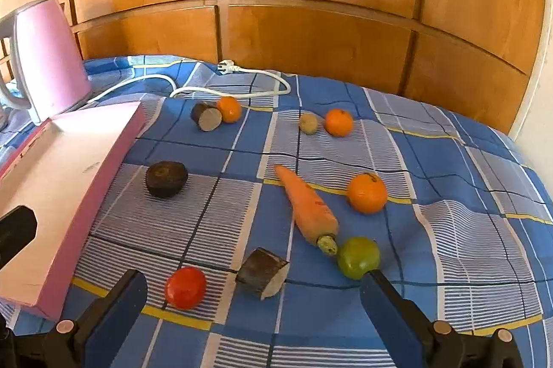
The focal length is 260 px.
If a sheet slid horizontally across the camera's lens and covered the green fruit at column 359, row 256 before the red tomato at column 186, row 287, which side did it come in from, right or left? Answer: right
Along the camera's left-right direction, which way would the kettle at column 48, row 70 have to move to get farther from the carrot at column 316, row 222: left or right? Answer: left
After turning the picture upside down, would the carrot at column 316, row 222 end up nearer the top edge than the red tomato at column 186, row 287? Answer: no
First claim: the carrot at column 316, row 222 is closer to the camera than the kettle at column 48, row 70. Second claim: the kettle at column 48, row 70 is closer to the camera than the carrot at column 316, row 222. Which should be rejected, the first claim or the second claim? Answer: the second claim
If a second camera were placed far out along the first camera's view direction, facing back at it, which object would it see as more distant, the kettle at column 48, row 70 or the red tomato at column 186, row 287? Answer: the red tomato
To drag the kettle at column 48, row 70 away from the carrot at column 316, row 222, should I pull it leftward in the picture? Answer: yes
